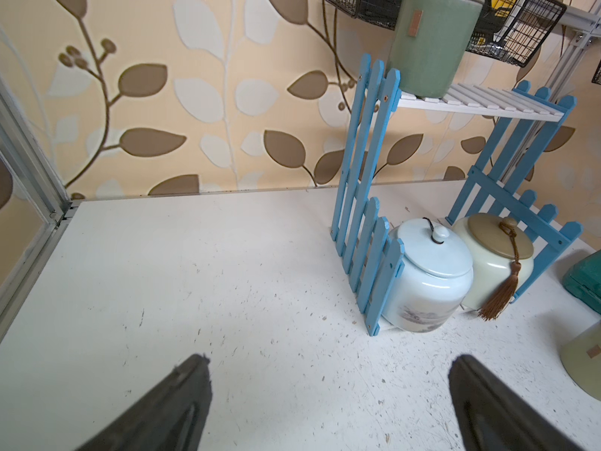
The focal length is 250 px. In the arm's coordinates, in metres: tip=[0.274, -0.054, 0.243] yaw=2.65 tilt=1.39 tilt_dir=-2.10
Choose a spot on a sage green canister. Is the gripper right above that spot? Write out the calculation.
Sage green canister: pixel (434, 25)
Where the gripper would land: below the image
Error right in the image ≈ 0.082 m
Error up in the image ≈ 0.253 m
Image right, in the arm's axes = (cos(yaw), sin(yaw)) = (cos(2.65), sin(2.65)) = (-0.882, 0.472)
Image up, in the arm's axes = (-sin(yaw), cos(yaw)) = (-0.472, -0.882)
Move = error right × image right + error up × image up = 0.082 × (-0.882, 0.472) + 0.253 × (-0.472, -0.882) = (-0.192, -0.184) m
Target = tip + move = (0.274, -0.054) + (-0.192, -0.184) = (0.082, -0.238) m
Length of the move = √((-0.192)² + (-0.184)²) = 0.266 m
Lined up (within 0.02 m)? 0.266 ≥ 0.02, so no
